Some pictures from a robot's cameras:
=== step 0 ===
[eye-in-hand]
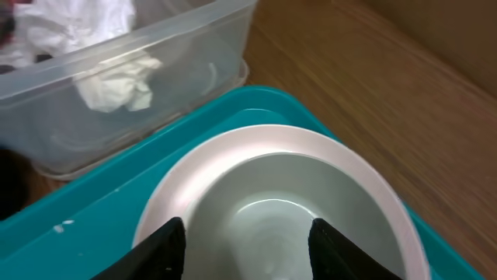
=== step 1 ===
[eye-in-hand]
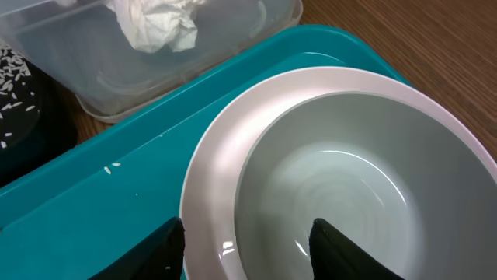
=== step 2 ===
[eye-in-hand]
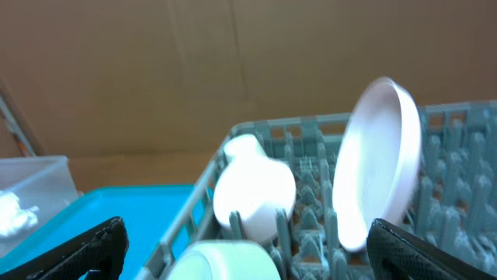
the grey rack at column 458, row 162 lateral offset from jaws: Right by 26.9 centimetres.
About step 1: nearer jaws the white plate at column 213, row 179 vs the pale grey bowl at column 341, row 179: The white plate.
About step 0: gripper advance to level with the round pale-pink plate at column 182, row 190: 7.5 centimetres.
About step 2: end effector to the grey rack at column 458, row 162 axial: 20.7 centimetres.
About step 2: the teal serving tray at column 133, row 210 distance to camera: 47.4 centimetres.
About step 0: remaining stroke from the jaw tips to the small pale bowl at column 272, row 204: 8.1 centimetres.
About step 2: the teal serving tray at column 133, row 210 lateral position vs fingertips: Left by 21.6 centimetres.
